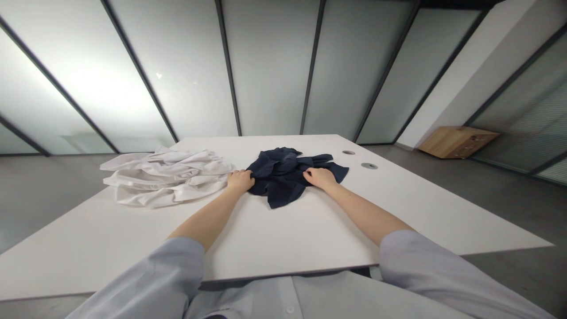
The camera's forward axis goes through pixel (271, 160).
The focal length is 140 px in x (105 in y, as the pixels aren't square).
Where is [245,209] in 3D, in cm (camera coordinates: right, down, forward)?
(-7.6, 19.2, 40.8)

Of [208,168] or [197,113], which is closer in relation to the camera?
[208,168]

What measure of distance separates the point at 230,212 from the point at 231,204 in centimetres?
2.9

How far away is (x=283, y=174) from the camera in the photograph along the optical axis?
1.791 feet

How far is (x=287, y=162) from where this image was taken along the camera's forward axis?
1.927 feet

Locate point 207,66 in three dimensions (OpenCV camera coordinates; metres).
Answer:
(-0.723, -1.416, 1.564)

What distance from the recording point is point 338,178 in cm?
55.4

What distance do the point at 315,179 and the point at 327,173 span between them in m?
0.048

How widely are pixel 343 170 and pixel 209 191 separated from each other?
1.790ft

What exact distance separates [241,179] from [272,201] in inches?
5.41

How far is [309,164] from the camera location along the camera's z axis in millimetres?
594

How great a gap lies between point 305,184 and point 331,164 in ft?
0.748

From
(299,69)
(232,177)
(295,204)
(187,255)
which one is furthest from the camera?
(299,69)

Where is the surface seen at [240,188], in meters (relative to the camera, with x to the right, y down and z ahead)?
(-0.095, 0.115, 0.428)

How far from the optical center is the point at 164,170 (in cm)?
41.8

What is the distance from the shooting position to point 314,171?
486mm

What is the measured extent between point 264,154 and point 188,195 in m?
0.398

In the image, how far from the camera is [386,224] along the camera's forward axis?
0.987 ft

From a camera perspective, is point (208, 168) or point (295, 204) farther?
point (208, 168)

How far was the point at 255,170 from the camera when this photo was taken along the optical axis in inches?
22.41

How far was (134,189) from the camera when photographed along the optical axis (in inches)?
18.35

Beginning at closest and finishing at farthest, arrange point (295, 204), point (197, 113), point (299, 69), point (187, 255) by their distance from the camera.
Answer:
point (187, 255) < point (295, 204) < point (299, 69) < point (197, 113)
